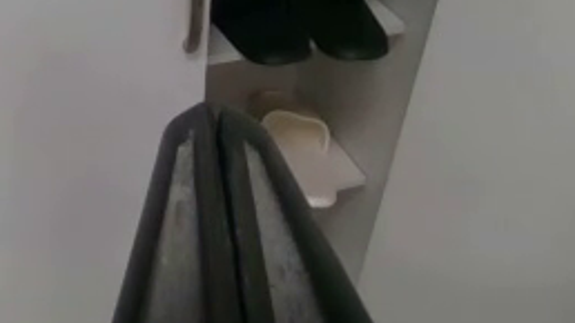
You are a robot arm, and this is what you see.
Report the depth value at the surface at column 567, row 25.
Options: 599 mm | 290 mm | 416 mm
Answer: 599 mm
Along the viewing direction, how far away is the surface at column 531, row 315?
Options: 754 mm | 392 mm | 1450 mm | 204 mm
Answer: 754 mm
which of the surface at column 174, row 59 and the surface at column 244, row 41 does the camera see from farther away
Options: the surface at column 174, row 59 | the surface at column 244, row 41
Answer: the surface at column 244, row 41
Depth estimate for the surface at column 351, row 108, please.
Options: 835 mm | 414 mm
Answer: 835 mm
When you look at this photo, can you tell me which of the two, the surface at column 366, row 172 or the surface at column 195, row 21, is positioned farther away from the camera that took it?
Options: the surface at column 366, row 172 | the surface at column 195, row 21
Answer: the surface at column 366, row 172
From the surface at column 366, row 172, how far is the surface at column 195, row 21?
Options: 773 mm | 357 mm
Answer: 357 mm
